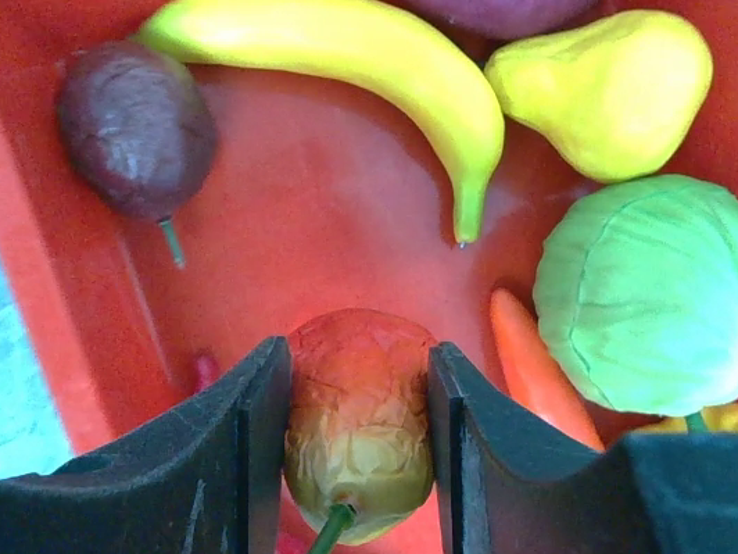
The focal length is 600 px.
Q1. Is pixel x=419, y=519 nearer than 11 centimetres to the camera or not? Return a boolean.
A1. false

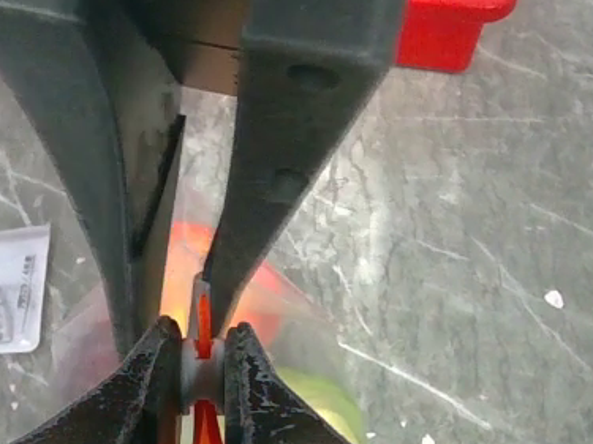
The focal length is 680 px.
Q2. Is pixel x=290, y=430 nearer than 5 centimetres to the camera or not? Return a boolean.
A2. false

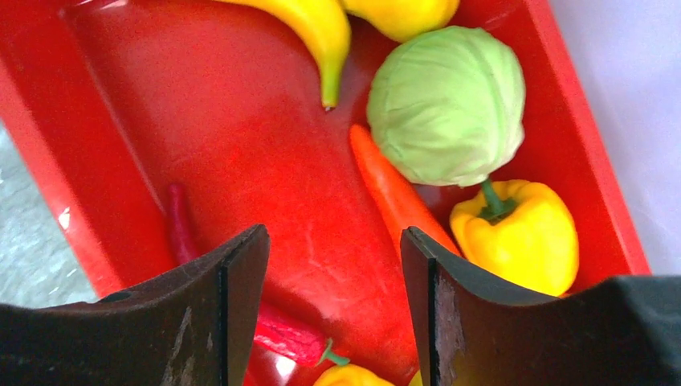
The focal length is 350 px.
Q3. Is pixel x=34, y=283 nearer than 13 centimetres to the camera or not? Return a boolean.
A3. false

